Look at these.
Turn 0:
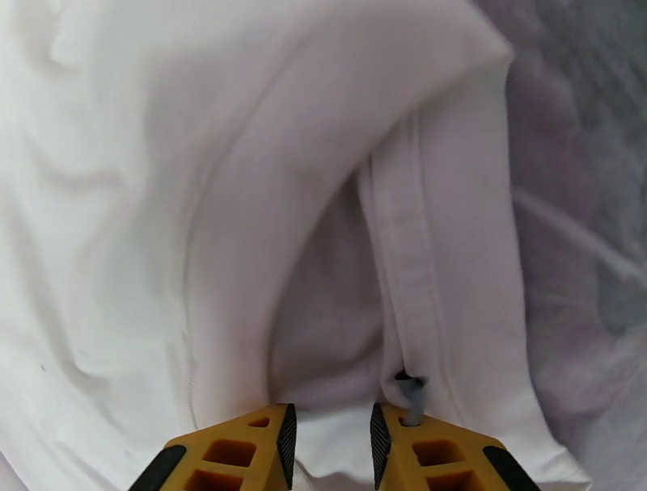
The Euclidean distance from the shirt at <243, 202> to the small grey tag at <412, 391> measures 66 millimeters.
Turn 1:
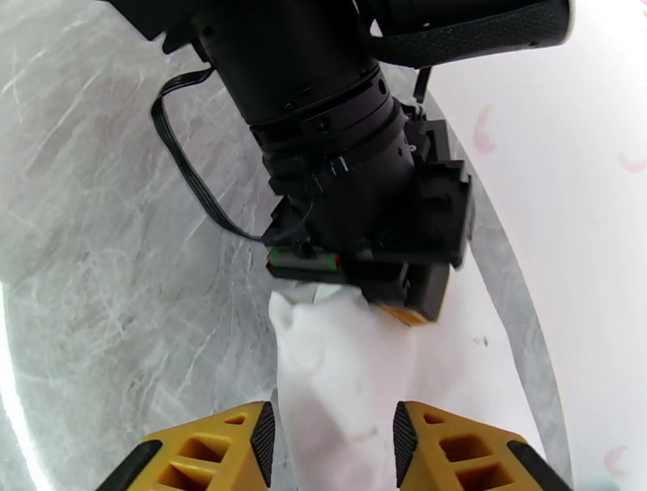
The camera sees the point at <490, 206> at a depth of 381 millimeters.
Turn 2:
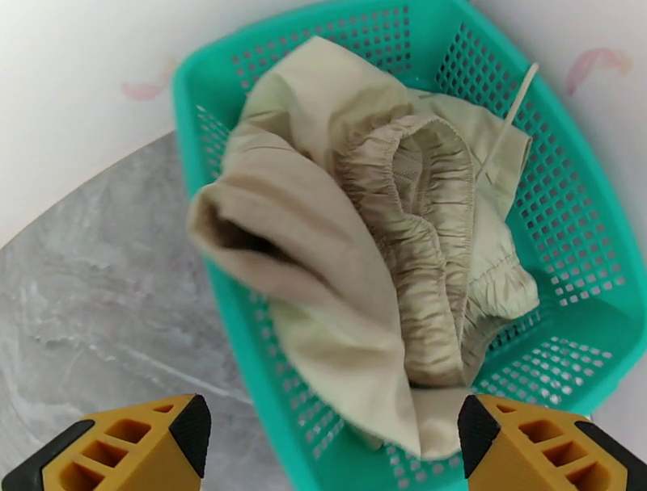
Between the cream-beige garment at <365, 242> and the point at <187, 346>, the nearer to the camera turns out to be the cream-beige garment at <365, 242>.
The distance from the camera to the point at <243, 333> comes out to 165 millimeters.
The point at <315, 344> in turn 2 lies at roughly 166 millimeters from the camera.
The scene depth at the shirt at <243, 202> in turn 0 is 82 millimeters.
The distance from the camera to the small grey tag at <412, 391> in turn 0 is 83 millimeters.
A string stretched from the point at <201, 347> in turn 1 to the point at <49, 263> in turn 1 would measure 114 millimeters.
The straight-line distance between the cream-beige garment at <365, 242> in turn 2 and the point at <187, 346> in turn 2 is 192 millimeters.
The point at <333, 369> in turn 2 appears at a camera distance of 159 millimeters.
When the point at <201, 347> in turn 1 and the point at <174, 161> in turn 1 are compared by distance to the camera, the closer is the point at <201, 347> in turn 1.
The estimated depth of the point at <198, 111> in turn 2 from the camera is 220 millimeters.
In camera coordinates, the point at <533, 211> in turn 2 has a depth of 250 millimeters.
